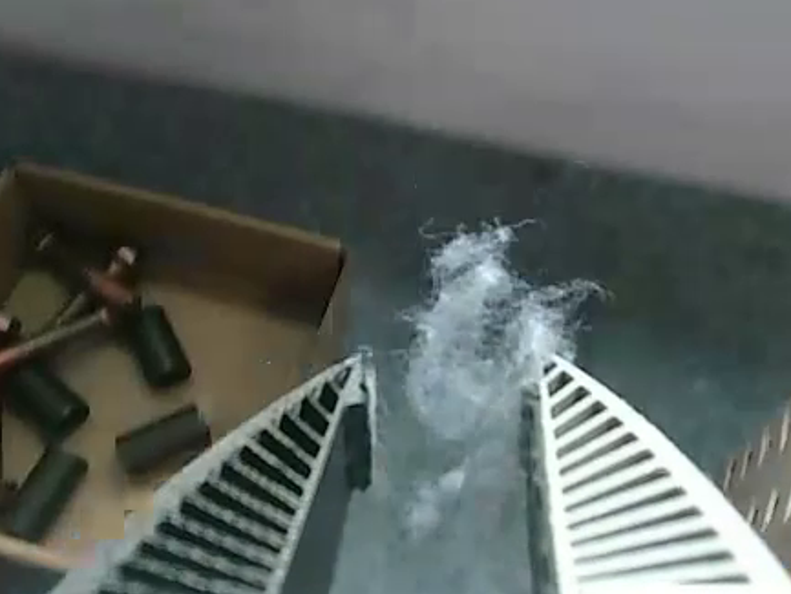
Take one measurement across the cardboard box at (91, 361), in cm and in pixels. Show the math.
Physical span ~ 15.5 cm
Endpoints: (38, 564), (137, 191)
Apparent span = sqrt((137 - 38)**2 + (564 - 191)**2) = 386 px
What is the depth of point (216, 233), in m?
0.361
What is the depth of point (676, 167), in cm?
43.3
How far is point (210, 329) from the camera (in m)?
0.374
